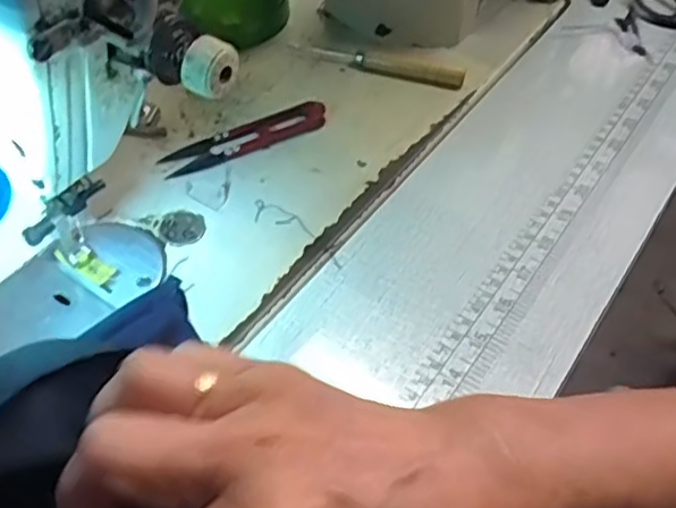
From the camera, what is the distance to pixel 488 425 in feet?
0.752

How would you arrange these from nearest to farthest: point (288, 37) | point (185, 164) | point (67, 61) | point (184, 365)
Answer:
point (184, 365), point (67, 61), point (185, 164), point (288, 37)

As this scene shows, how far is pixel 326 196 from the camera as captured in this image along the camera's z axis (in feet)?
1.254

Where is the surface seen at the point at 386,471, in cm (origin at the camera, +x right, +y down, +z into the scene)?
(1.4, 6.2, 19.8)

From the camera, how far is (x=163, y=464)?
6.80 inches

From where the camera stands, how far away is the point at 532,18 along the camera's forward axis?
0.537 meters

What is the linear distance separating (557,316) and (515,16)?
0.279 meters

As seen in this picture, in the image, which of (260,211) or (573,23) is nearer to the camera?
(260,211)

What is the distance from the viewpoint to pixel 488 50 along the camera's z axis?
1.737 ft

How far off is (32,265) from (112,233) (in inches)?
1.67

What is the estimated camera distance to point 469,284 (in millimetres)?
351

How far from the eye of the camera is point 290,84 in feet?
1.474

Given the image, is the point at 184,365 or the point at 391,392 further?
the point at 391,392

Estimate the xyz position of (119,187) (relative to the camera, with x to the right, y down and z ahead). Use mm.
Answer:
(-119, -36, 377)

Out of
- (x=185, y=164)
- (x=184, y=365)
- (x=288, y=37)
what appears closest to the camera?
(x=184, y=365)

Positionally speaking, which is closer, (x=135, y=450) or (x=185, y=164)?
(x=135, y=450)

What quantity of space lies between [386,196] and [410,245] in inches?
1.52

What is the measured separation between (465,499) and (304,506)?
5.6 cm

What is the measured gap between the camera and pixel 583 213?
1.282ft

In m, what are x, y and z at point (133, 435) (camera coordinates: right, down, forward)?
(-0.052, 0.046, 0.174)

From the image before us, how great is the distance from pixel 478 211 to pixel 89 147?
210mm

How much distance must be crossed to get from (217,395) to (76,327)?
0.510 feet

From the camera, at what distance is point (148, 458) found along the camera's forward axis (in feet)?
0.563
